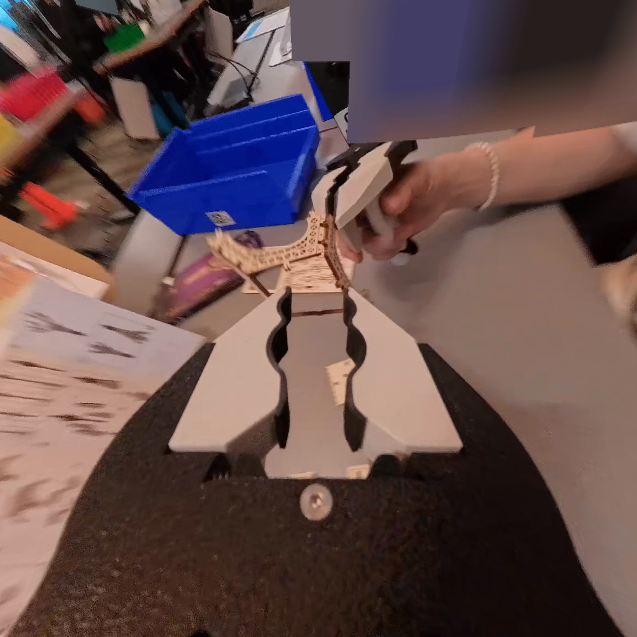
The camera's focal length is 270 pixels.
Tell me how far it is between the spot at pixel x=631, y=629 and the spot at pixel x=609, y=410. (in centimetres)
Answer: That's roughly 13.4 centimetres.
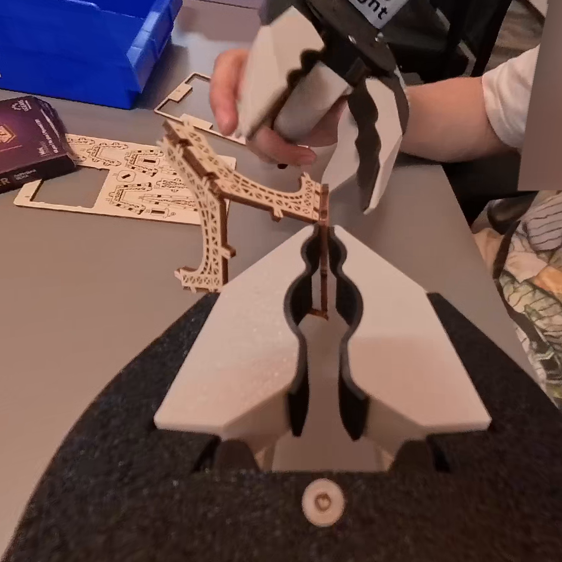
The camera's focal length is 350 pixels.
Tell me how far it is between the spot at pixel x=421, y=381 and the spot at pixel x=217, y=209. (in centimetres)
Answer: That's roughly 7.8 centimetres.
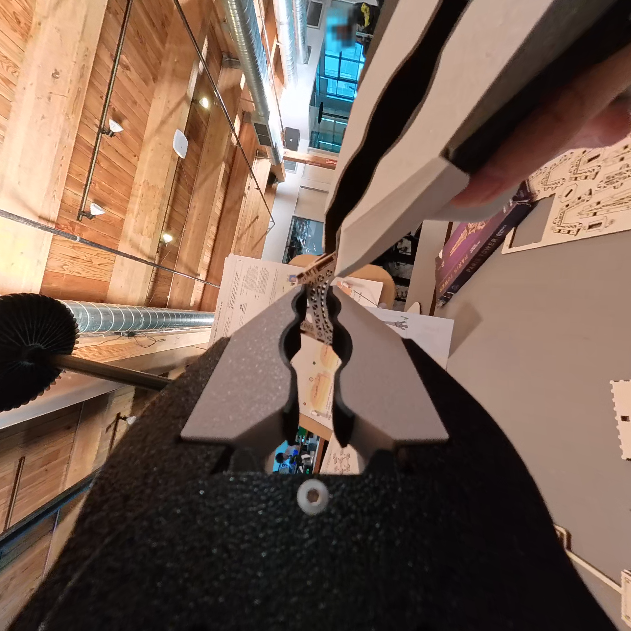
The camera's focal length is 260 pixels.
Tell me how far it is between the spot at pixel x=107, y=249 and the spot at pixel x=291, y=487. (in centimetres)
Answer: That's roughly 299.9 centimetres.
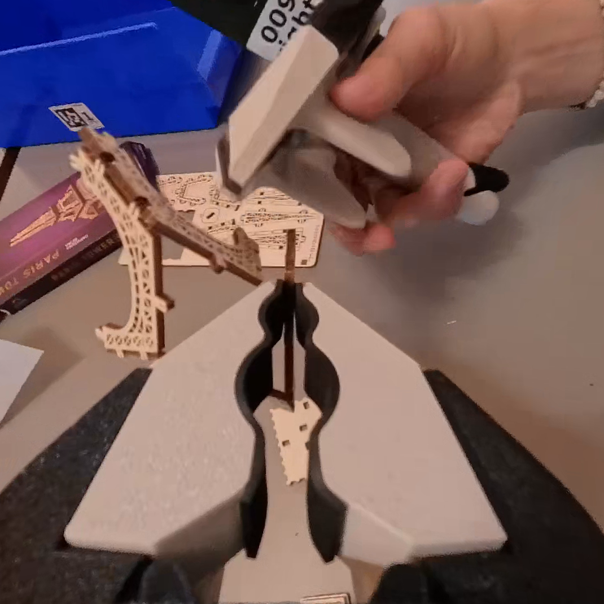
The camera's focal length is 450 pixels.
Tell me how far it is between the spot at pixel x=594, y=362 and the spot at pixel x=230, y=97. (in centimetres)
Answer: That's roughly 36.0 centimetres.
